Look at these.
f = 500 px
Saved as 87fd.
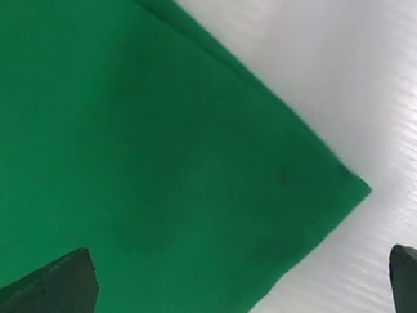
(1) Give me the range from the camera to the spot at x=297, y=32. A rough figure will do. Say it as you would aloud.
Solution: Eighteen centimetres
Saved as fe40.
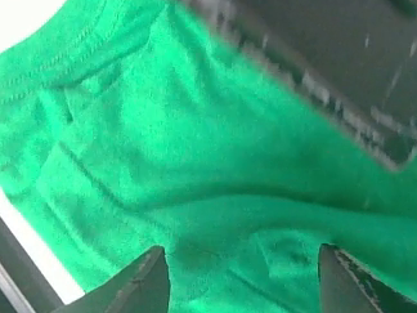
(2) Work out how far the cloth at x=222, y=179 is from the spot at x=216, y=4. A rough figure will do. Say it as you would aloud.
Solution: Thirteen centimetres
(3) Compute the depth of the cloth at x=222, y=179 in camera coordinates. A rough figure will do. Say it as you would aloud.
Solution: Twenty centimetres
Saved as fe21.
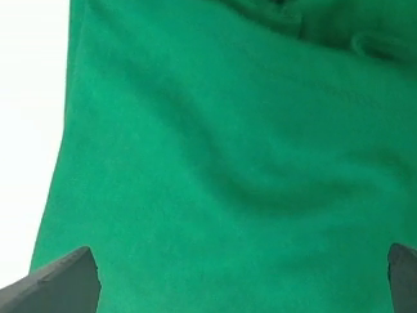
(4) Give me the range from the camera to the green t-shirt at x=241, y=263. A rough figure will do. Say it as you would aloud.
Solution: Twenty-three centimetres
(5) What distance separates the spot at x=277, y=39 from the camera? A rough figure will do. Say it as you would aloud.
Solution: Twenty centimetres
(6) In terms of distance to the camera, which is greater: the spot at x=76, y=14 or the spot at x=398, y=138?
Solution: The spot at x=76, y=14
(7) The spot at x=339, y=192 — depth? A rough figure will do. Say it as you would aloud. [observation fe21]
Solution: Twenty centimetres
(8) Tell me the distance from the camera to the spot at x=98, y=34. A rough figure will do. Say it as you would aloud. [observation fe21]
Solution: Twenty-five centimetres
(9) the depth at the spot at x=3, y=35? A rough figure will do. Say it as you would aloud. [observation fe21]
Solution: Thirty centimetres
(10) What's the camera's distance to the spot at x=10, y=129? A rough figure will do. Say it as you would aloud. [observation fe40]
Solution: Twenty-four centimetres
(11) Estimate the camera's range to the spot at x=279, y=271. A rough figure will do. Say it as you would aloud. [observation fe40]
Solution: Nineteen centimetres
